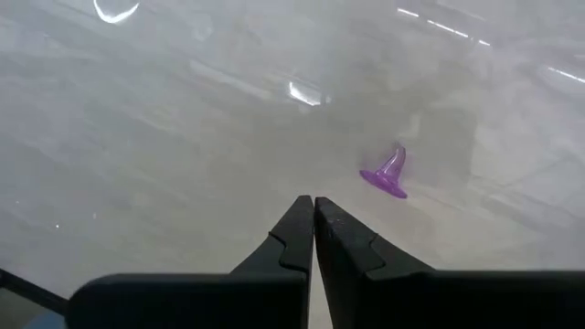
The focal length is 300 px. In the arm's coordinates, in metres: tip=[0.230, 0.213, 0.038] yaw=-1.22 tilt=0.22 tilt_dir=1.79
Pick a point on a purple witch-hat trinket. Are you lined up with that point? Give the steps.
Purple witch-hat trinket: at (388, 174)
Where the gripper would land: (328, 178)
Offset right in the image: about 0.028 m
Offset up in the image: about 0.004 m
Image right, in the arm's axes = (cos(yaw), sin(yaw)) = (cos(-1.22), sin(-1.22)) = (0.344, -0.939)
Image up, in the arm's axes = (-sin(yaw), cos(yaw)) = (0.939, 0.344)
Move = offset right * image right + offset up * image up = 0.028 * (0.344, -0.939) + 0.004 * (0.939, 0.344) = (0.013, -0.025) m
Goal = tip + move = (0.230, 0.213) + (0.013, -0.025) = (0.243, 0.188) m
Length of the move = sqrt(0.013^2 + (-0.025)^2) = 0.028 m
Lined up (within 0.02 m)? 0.028 >= 0.02, so no
